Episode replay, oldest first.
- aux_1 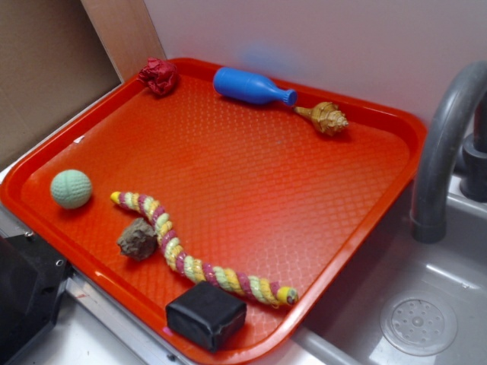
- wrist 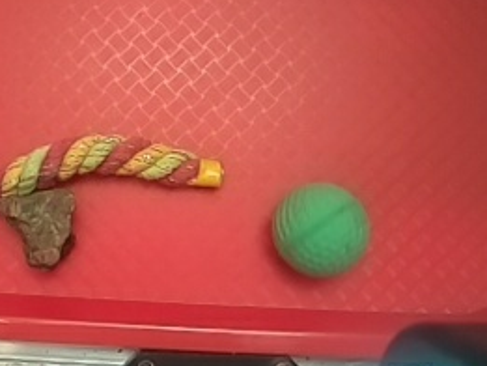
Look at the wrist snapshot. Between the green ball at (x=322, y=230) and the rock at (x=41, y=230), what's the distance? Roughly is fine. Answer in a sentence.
I'd say 12 centimetres.
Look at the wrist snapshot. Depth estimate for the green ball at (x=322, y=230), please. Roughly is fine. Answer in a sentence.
The depth is 27 centimetres.
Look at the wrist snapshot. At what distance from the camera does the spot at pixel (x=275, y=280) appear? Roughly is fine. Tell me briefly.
About 29 centimetres.
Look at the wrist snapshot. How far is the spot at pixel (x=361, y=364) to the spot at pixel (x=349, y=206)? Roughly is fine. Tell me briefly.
Around 7 centimetres, point to point.
